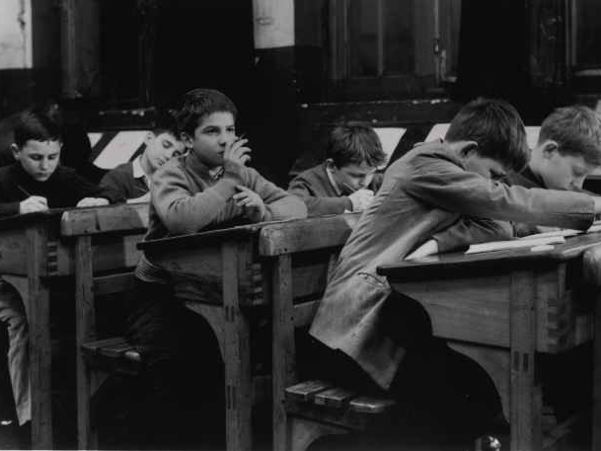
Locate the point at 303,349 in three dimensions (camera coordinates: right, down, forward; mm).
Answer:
(10, 433, 2863)

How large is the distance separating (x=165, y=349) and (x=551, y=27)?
2.63m

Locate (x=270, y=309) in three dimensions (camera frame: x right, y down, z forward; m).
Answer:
(-0.10, 0.29, 2.81)

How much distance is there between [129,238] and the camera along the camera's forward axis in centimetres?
339

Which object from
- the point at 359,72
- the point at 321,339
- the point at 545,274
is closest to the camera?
the point at 545,274

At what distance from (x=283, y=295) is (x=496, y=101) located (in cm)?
91

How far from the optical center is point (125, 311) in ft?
10.3

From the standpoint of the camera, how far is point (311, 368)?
2.77 m

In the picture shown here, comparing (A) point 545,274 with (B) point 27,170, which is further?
(B) point 27,170

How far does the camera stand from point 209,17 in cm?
511

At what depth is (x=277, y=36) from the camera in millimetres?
5200

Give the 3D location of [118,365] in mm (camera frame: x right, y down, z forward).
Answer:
(-660, 509, 2989)

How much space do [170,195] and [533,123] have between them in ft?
6.76

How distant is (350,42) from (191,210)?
2.63 m

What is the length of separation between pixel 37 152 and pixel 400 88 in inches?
85.4

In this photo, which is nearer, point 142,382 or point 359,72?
point 142,382

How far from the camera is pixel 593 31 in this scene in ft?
14.0

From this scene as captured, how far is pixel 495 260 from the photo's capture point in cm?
199

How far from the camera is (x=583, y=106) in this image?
149 inches

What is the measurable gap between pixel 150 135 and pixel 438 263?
3.46 meters

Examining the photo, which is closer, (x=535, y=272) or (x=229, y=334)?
(x=535, y=272)

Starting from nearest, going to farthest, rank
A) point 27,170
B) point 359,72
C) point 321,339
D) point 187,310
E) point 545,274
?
point 545,274 → point 321,339 → point 187,310 → point 27,170 → point 359,72

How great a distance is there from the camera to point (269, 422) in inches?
117
